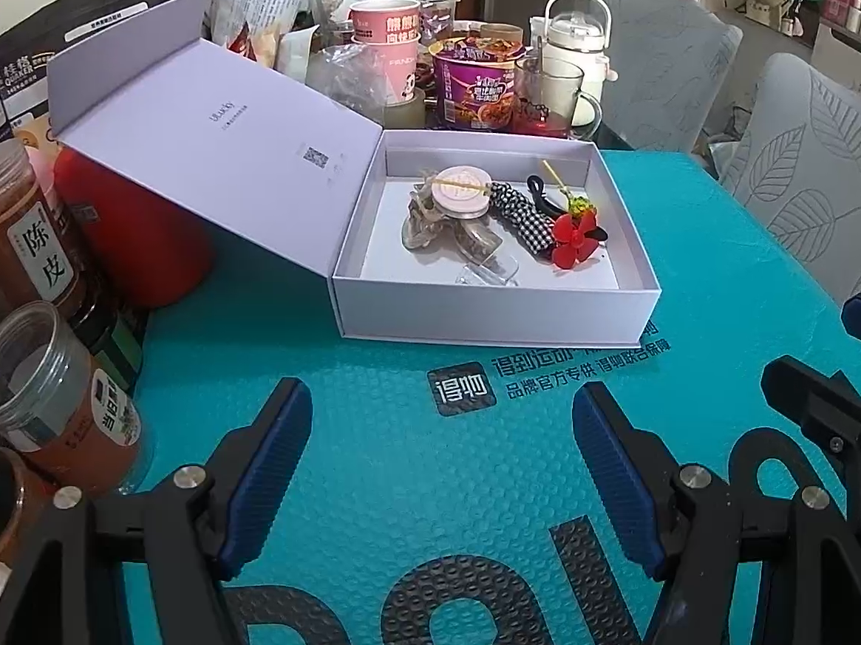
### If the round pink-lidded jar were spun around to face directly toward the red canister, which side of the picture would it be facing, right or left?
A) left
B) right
A

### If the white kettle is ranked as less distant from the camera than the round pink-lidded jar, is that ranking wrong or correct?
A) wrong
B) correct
A

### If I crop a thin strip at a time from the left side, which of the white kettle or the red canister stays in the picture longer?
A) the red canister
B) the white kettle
B

